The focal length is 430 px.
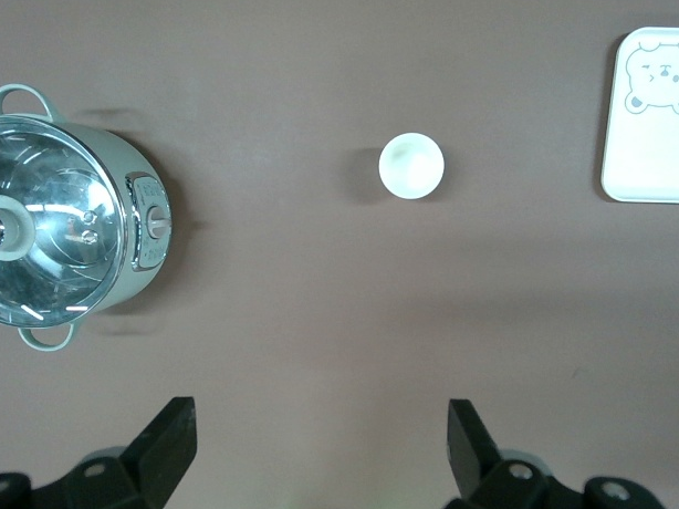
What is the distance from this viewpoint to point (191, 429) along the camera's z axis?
0.153 m

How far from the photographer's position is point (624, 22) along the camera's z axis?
54.8 cm

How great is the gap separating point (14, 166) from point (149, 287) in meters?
0.221

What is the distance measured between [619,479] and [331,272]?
52.2 cm

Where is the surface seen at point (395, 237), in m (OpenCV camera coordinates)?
(0.079, -0.024, 0.605)

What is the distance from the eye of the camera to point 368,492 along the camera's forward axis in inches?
26.23

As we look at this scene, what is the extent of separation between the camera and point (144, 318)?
64.1cm

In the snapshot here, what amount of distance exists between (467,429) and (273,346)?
21.12 inches

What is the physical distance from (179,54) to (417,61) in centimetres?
31.9

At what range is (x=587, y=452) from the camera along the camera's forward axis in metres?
0.639

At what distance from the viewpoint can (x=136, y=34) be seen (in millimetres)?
580

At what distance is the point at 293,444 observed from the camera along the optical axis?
660mm

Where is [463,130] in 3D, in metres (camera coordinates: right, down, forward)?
(0.169, -0.169, 0.578)

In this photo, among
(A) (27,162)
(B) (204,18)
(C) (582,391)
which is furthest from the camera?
(C) (582,391)

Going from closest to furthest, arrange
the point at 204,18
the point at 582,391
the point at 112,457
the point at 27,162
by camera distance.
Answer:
the point at 112,457 < the point at 27,162 < the point at 204,18 < the point at 582,391

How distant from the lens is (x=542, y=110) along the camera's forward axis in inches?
22.41

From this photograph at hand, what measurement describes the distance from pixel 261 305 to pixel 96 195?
258 millimetres

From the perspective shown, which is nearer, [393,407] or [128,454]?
[128,454]

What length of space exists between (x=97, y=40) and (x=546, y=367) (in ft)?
2.563

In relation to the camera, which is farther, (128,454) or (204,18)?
(204,18)

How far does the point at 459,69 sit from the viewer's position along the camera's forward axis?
1.859ft

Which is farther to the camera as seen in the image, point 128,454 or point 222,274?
point 222,274

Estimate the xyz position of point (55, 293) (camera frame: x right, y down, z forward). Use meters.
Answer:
(-0.352, 0.049, 0.535)
